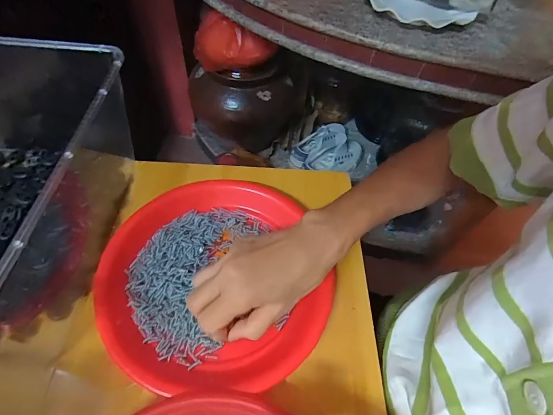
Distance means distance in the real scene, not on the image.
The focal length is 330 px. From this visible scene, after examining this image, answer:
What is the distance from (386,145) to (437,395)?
841 millimetres

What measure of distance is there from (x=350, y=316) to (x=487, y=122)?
0.756 feet

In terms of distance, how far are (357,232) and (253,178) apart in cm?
19.9

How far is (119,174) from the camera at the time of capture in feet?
1.376

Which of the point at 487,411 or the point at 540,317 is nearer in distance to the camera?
the point at 540,317

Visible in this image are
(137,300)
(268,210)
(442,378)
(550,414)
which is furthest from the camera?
(268,210)

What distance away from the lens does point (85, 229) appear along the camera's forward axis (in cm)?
36.3

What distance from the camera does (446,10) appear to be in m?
0.539

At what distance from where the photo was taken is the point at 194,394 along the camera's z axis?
273 mm

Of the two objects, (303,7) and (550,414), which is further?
(303,7)

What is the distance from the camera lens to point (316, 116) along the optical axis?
1119mm

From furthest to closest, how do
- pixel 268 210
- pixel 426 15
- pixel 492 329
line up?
pixel 426 15 > pixel 268 210 > pixel 492 329

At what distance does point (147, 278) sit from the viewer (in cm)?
34.0

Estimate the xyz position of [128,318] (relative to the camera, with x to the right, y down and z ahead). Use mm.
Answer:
(-142, 107, 319)

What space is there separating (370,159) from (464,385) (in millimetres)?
859

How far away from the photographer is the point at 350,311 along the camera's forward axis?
350mm

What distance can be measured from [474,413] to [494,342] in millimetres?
57

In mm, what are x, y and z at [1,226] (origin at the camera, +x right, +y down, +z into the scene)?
(-292, 20, 352)

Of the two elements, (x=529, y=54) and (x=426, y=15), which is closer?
(x=529, y=54)

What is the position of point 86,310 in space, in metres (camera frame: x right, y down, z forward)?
(-0.193, 0.105, 0.338)

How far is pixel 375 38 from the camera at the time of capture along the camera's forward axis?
0.494 m

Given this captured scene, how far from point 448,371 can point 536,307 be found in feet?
0.325

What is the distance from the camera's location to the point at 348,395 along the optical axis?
1.006 feet
